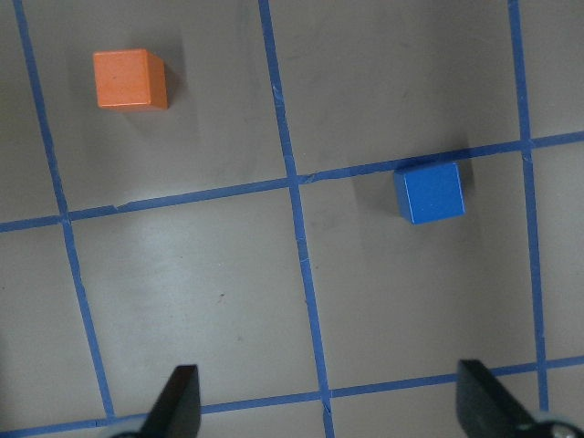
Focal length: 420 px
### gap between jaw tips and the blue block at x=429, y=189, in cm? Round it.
Distance is 27 cm.

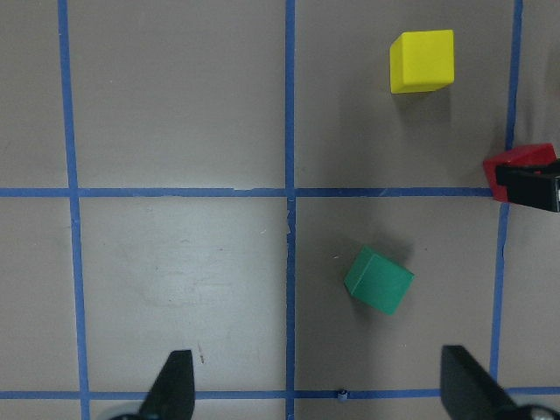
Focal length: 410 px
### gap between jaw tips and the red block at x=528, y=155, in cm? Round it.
Distance is 35 cm.

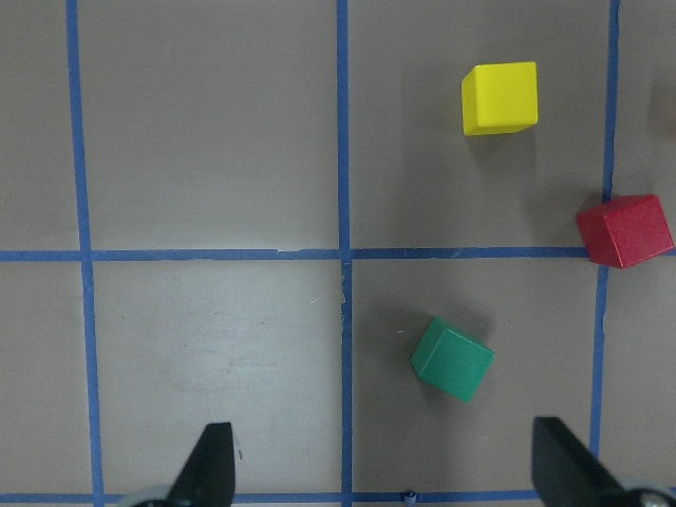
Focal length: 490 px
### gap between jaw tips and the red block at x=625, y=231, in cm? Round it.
Distance is 34 cm.

